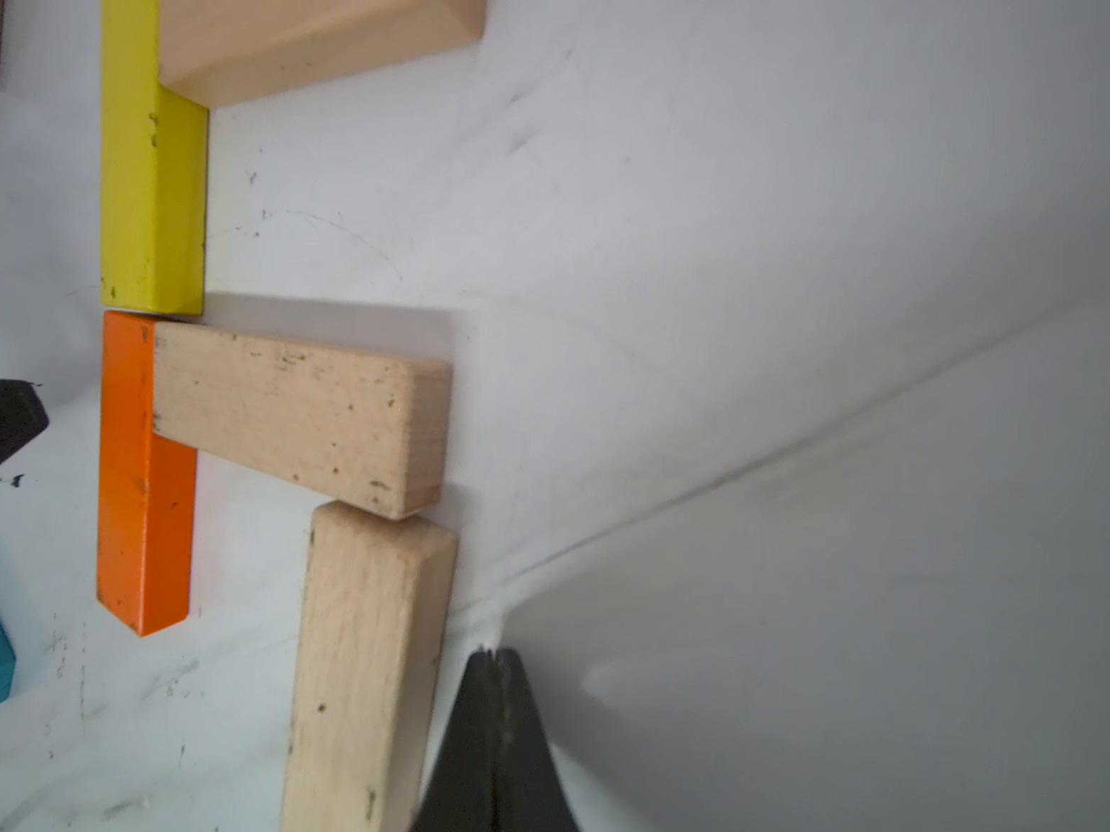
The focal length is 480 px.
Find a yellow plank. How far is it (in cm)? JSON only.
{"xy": [152, 120], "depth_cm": 12.0}
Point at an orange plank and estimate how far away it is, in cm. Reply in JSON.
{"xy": [147, 468], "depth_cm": 13.2}
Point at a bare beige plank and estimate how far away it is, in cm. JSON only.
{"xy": [328, 417], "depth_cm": 9.6}
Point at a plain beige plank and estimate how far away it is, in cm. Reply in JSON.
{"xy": [237, 48], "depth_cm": 10.4}
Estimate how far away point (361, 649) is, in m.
0.094
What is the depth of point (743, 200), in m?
0.072
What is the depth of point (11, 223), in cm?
19.8
